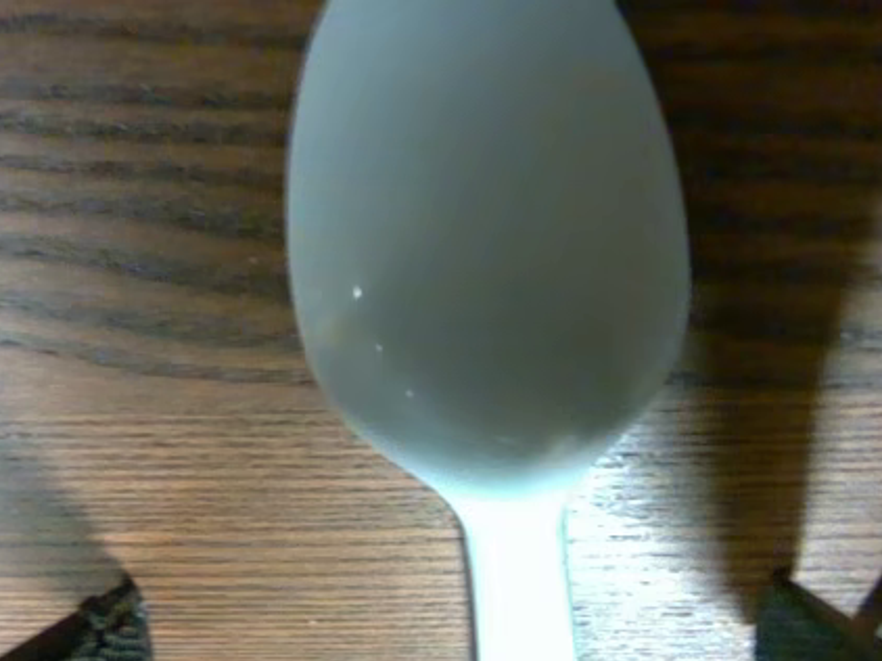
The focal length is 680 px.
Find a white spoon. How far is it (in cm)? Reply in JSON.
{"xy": [488, 218], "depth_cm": 5.3}
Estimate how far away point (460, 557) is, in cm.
8.8
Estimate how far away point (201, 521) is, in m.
0.084
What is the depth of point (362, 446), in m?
0.077
